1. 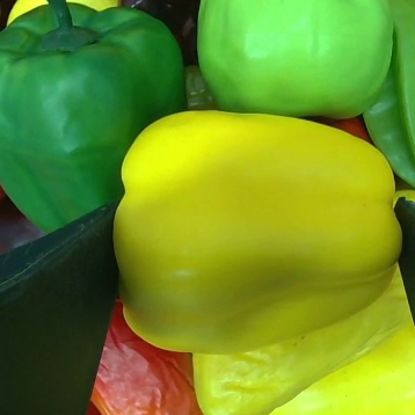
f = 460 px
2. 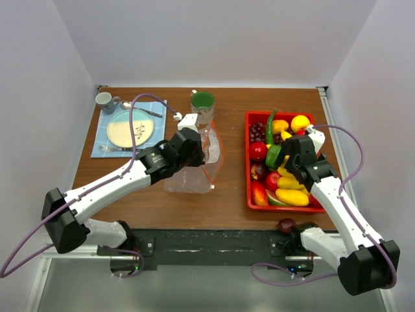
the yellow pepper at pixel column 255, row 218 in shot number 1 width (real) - 3.2 inches
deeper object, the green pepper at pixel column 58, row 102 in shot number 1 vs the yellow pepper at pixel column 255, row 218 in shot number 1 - The green pepper
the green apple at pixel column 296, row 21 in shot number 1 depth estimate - 5.8 inches
